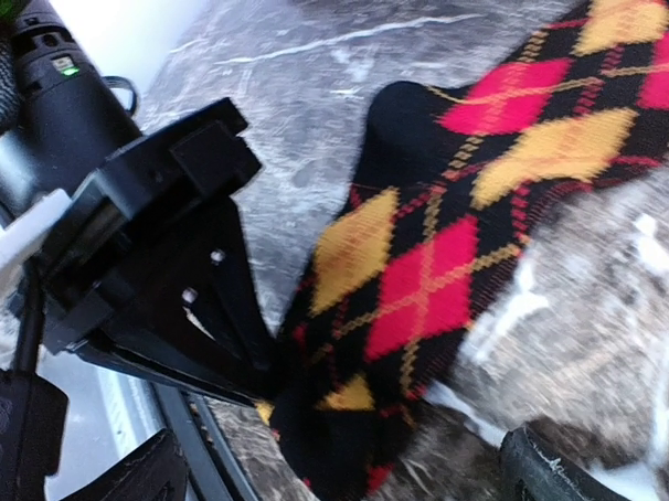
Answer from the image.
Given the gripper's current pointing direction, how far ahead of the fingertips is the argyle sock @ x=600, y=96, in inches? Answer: 1.9 inches
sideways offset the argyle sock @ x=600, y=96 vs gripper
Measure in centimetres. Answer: right: 8.4 centimetres
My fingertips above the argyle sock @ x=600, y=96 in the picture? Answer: no
